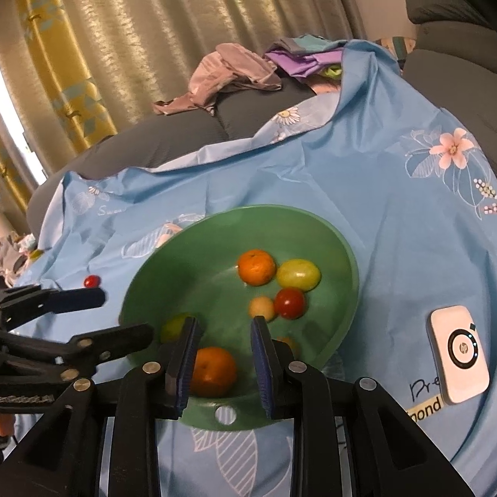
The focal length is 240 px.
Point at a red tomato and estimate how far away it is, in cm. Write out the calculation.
Position in the image: (290, 302)
Opposite edges: (289, 287), (289, 319)
Apparent span = 319 - 287 = 32 px
True span ~ 3.0 cm
Distance from the camera = focal length * true span / apparent span = 240 * 3.0 / 32 = 22.5 cm
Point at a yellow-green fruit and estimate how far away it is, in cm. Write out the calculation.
Position in the image: (299, 273)
Opposite edges: (277, 270), (320, 278)
Apparent span = sqrt((320 - 277)**2 + (278 - 270)**2) = 44 px
True span ~ 4.5 cm
Distance from the camera = focal length * true span / apparent span = 240 * 4.5 / 44 = 24.5 cm
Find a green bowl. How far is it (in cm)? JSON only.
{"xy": [190, 275], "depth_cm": 27.8}
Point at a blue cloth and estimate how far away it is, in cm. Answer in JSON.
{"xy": [103, 228], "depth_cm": 51.2}
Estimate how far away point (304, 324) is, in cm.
21.0
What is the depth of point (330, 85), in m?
0.454
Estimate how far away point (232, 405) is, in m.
0.112
